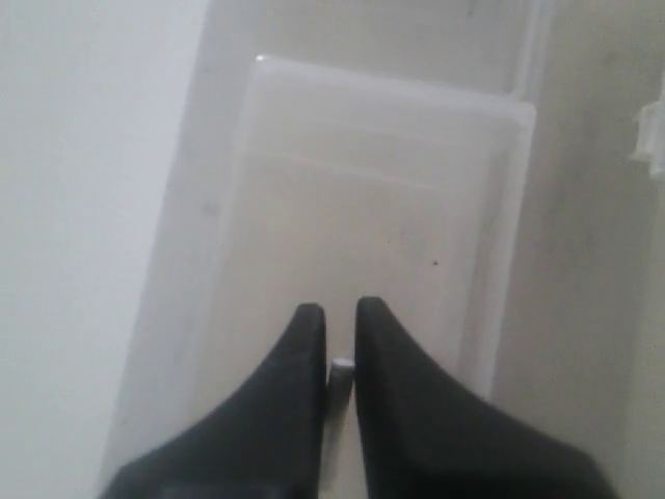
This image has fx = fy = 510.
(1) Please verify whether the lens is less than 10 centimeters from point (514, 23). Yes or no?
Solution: no
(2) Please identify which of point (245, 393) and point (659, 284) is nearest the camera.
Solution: point (245, 393)
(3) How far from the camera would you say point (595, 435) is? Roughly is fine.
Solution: approx. 15 centimeters
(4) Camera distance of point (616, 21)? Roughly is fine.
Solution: approx. 17 centimeters
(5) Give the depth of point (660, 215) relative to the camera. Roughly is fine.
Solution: approx. 16 centimeters
